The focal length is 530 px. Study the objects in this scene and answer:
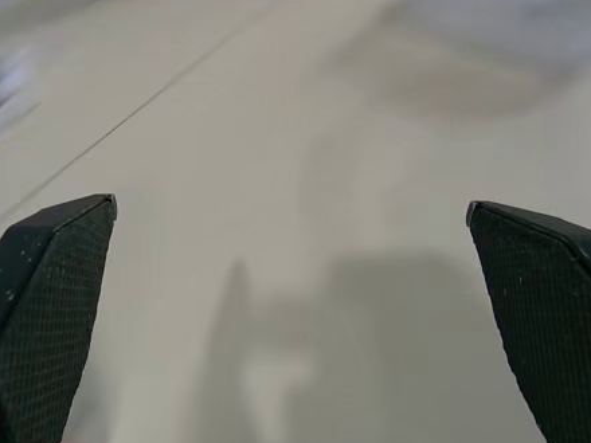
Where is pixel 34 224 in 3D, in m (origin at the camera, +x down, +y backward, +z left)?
(0.001, -0.075, 0.038)

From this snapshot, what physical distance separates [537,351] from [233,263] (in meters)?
0.164

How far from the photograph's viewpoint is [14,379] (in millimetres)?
61

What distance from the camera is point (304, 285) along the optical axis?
21.6cm

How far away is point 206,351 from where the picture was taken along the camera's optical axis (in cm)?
21.1

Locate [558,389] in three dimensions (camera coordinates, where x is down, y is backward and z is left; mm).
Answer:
(24, -79, -37)

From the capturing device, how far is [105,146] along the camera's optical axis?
33.8 centimetres

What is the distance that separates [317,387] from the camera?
7.40 inches

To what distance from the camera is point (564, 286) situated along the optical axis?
0.253 feet

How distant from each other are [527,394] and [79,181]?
11.55 inches

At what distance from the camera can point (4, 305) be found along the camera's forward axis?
0.199 ft

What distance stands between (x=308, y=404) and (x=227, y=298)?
0.193 ft

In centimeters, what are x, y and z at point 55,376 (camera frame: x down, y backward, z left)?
(2.2, -7.3, 3.3)

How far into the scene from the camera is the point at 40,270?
6.7cm

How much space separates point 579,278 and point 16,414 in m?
0.074

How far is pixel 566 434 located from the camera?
78mm

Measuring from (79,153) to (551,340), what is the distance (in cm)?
32.3
